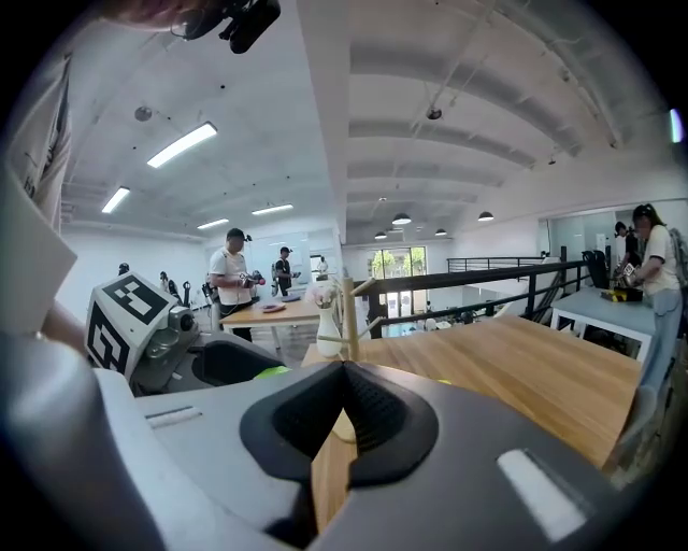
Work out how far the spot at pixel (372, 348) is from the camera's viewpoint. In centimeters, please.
Approximately 67.6cm
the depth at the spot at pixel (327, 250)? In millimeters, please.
Approximately 5703mm
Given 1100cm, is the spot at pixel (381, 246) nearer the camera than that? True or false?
True
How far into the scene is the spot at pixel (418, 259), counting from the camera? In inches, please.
Approximately 284.8in
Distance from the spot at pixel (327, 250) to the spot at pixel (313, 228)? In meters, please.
Approximately 0.902m
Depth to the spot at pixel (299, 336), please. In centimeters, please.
Approximately 289.7cm
